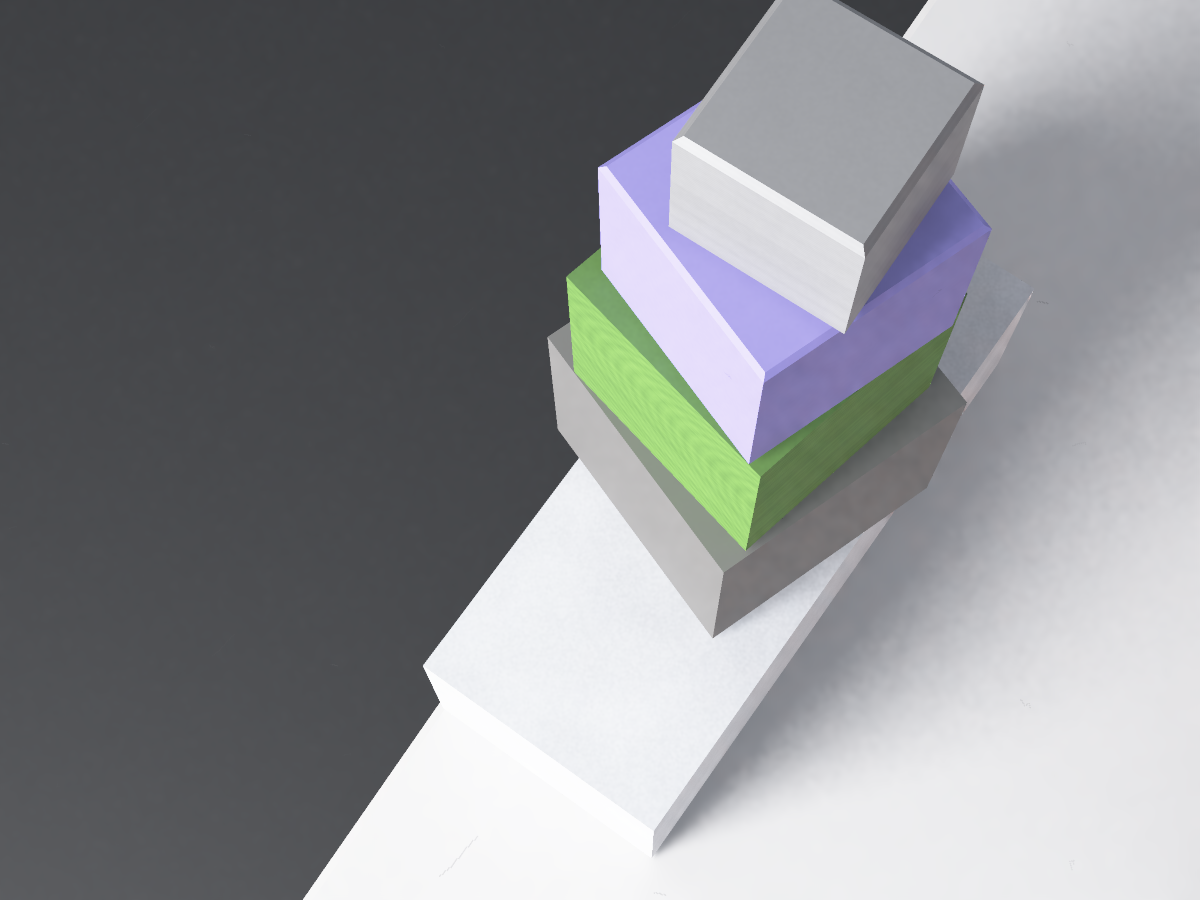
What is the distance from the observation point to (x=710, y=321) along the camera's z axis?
10.67 inches

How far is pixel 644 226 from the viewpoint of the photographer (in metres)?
0.273

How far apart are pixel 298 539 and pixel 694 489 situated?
81.0cm

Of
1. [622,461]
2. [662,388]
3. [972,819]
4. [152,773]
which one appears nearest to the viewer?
[662,388]

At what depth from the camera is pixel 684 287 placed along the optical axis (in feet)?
0.894

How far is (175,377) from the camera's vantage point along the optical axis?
3.797ft

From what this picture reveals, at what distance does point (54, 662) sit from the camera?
1110 millimetres

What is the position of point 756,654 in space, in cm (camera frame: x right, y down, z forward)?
(2.9, 3.8, 38.6)

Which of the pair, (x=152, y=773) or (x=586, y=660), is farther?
(x=152, y=773)

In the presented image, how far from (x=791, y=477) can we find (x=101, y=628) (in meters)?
0.855

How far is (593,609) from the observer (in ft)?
1.277

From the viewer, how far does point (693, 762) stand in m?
0.380

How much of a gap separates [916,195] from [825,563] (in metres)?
0.150

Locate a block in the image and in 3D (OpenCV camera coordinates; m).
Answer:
(819, 154), at (0.026, -0.035, 0.245)

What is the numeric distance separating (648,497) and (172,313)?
33.54 inches

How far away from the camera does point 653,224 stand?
27.2 cm

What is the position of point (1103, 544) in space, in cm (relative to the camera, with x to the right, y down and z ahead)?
(10.5, 2.0, 43.6)

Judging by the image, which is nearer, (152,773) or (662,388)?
(662,388)
